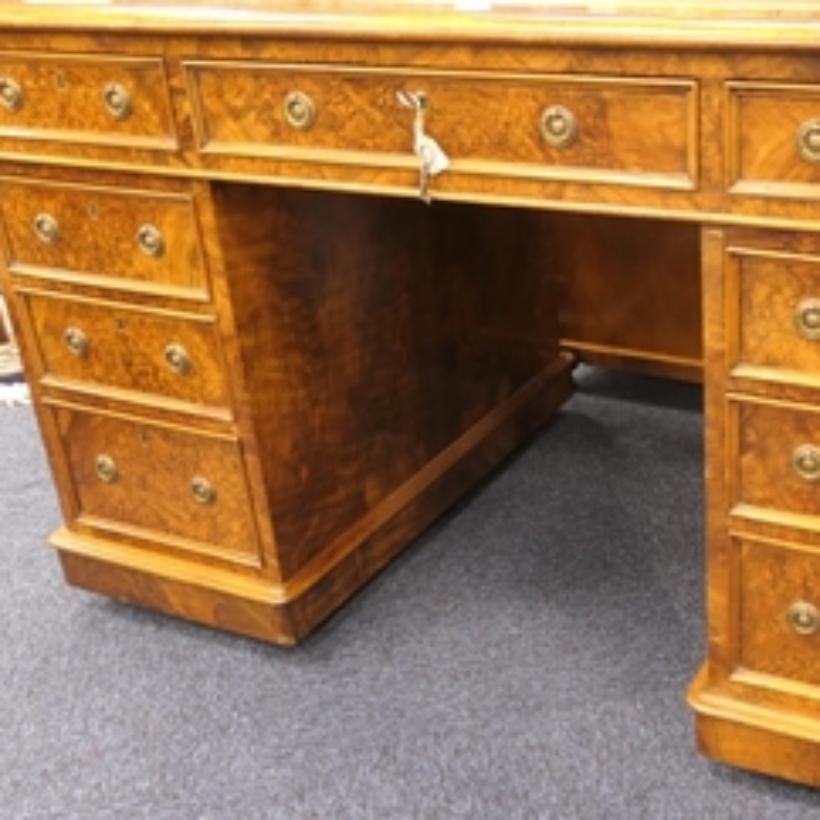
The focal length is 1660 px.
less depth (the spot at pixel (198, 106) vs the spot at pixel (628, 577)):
spot at pixel (198, 106)
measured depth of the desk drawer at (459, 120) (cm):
173
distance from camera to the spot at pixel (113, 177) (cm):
196
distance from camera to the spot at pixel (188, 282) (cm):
199
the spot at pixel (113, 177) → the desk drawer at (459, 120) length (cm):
49
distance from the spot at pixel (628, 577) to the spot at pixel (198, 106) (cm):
90
